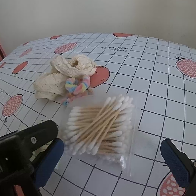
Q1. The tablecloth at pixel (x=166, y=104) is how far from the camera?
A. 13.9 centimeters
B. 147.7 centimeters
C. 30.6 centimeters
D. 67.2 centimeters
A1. A. 13.9 centimeters

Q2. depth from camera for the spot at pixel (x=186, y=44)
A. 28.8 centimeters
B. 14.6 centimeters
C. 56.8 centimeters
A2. A. 28.8 centimeters

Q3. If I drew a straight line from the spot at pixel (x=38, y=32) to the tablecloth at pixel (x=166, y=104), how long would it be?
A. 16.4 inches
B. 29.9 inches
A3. B. 29.9 inches

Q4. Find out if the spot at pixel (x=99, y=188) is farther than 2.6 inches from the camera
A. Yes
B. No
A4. A. Yes

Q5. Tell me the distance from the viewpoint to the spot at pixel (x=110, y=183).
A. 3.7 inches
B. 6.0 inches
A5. A. 3.7 inches

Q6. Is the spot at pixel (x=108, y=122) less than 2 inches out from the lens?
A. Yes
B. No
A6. B. No

